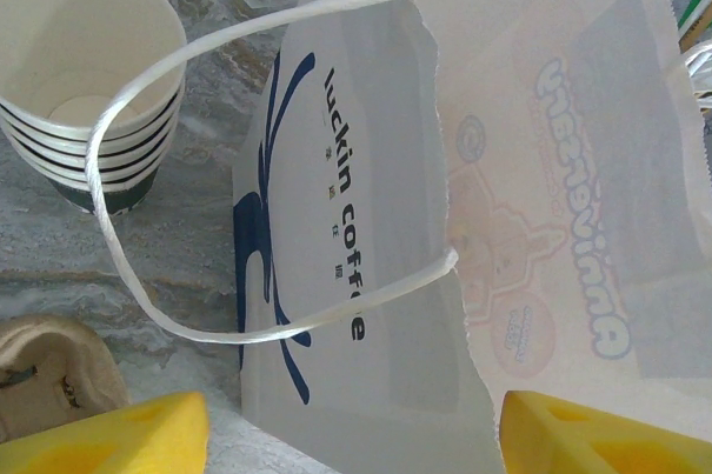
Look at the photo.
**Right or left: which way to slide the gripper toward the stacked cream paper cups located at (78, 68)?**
left

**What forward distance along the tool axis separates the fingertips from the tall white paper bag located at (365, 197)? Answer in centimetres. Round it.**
9 cm

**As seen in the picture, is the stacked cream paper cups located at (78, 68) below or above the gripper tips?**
above

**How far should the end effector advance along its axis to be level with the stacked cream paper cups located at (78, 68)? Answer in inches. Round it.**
8 in

